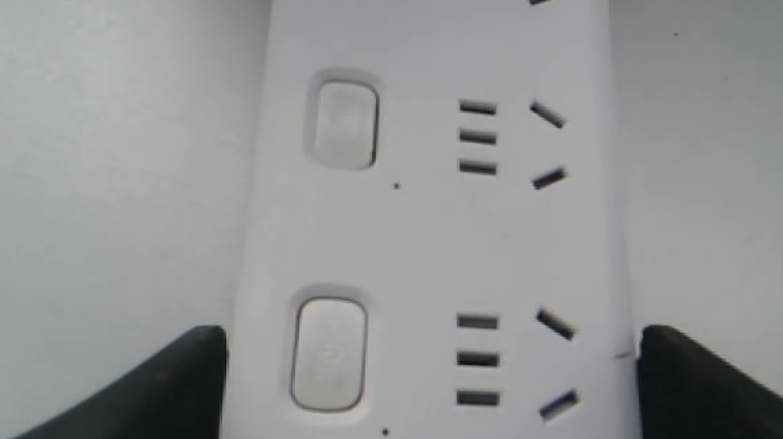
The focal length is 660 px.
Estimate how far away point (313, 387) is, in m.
0.106
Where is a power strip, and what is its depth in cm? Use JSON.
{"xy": [429, 419], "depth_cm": 10.8}
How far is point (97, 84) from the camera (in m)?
0.139
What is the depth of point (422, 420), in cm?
10.8
